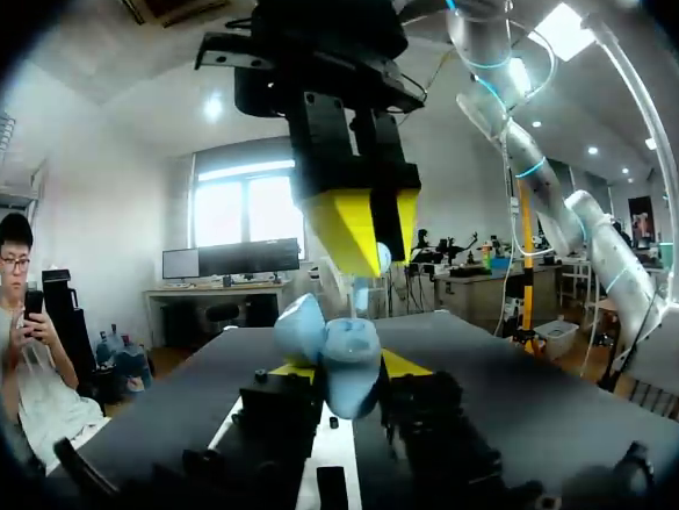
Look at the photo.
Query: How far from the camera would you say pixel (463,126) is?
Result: 262.5 centimeters
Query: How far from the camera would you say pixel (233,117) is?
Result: 222.6 centimeters
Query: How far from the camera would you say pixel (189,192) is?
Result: 273.3 centimeters
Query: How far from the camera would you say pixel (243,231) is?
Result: 284.9 centimeters
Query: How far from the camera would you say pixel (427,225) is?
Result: 277.1 centimeters
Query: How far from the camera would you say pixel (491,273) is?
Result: 146.9 centimeters
